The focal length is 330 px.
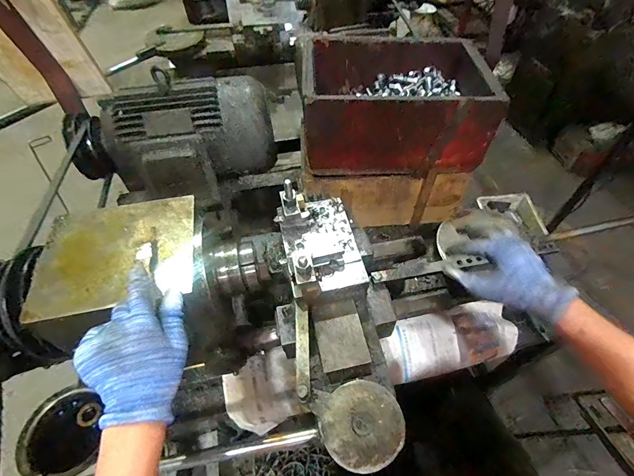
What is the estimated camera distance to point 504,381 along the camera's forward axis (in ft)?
4.06

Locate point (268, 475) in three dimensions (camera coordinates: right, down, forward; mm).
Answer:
(-154, 765, 1035)

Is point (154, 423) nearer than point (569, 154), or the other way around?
point (154, 423)

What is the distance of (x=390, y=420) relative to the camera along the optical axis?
1.270 feet

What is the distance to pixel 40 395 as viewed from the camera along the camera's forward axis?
591 millimetres

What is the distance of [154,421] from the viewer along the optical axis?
0.968 ft

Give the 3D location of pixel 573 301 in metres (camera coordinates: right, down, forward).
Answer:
(0.288, 0.071, 0.351)

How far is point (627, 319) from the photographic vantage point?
4.482 feet

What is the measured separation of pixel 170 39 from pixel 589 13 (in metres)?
1.96

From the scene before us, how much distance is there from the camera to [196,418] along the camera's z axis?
57.4 centimetres

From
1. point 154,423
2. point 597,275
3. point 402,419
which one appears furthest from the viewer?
point 597,275

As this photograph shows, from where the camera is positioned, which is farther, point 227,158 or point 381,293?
point 227,158

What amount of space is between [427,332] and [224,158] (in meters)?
0.50

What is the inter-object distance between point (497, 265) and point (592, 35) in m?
1.97

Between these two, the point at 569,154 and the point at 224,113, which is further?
the point at 569,154

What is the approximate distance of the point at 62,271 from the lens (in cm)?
39.4

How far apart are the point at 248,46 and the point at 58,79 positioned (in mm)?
538

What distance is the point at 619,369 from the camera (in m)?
0.33

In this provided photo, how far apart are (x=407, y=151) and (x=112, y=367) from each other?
1.830 ft

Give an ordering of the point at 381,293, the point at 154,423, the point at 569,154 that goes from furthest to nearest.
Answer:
the point at 569,154, the point at 381,293, the point at 154,423

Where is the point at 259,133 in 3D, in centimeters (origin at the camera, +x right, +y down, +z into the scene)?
(-11.0, -20.2, 66.9)

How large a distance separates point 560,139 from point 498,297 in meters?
2.05

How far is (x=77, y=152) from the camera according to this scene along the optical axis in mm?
661
